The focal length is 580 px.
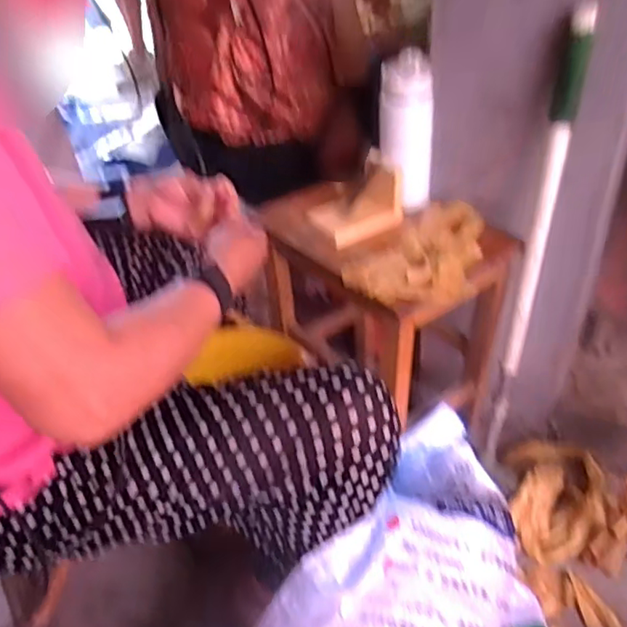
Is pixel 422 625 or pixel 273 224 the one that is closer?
pixel 422 625

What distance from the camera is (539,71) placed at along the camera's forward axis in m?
0.737

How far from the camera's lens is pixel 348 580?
587mm

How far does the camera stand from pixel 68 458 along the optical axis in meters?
0.541

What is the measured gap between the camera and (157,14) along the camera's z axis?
3.858 ft

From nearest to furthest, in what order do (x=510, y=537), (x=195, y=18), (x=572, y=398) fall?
(x=510, y=537) → (x=572, y=398) → (x=195, y=18)

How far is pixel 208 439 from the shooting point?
53.2cm

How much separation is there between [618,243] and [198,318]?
32.76 inches

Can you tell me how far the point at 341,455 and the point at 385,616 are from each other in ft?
0.837

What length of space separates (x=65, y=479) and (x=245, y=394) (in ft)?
0.619

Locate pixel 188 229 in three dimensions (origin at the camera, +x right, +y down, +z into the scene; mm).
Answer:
(-154, -100, 726)

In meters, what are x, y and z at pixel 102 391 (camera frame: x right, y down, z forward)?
(-0.158, 0.059, 0.431)

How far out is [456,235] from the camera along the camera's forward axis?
796 millimetres

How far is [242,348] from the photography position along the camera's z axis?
904 millimetres

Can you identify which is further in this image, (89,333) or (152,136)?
(152,136)

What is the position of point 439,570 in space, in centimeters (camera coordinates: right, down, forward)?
(15.3, 31.4, 68.9)

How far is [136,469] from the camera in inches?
21.17

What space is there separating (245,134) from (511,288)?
66.6 centimetres

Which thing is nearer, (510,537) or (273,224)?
(510,537)

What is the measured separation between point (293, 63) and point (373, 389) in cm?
83.5

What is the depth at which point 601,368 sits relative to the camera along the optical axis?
3.290 ft

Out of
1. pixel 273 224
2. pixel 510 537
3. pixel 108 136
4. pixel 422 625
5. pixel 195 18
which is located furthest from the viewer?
pixel 108 136

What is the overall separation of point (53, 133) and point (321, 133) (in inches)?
22.16
